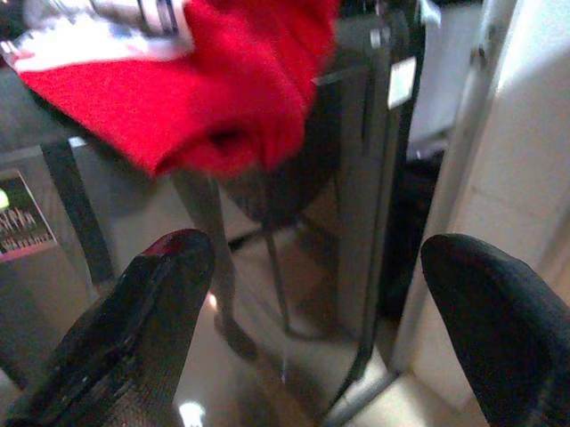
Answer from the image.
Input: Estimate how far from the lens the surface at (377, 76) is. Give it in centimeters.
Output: The depth is 44.0 cm.
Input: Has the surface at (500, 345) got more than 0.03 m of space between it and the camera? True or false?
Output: true
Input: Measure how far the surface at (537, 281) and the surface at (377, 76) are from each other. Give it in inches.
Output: Somewhere around 16.4 in.
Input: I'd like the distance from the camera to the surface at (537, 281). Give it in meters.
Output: Approximately 0.070 m.
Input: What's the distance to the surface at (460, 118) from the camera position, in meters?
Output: The depth is 0.561 m.
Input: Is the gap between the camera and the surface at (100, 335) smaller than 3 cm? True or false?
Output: false
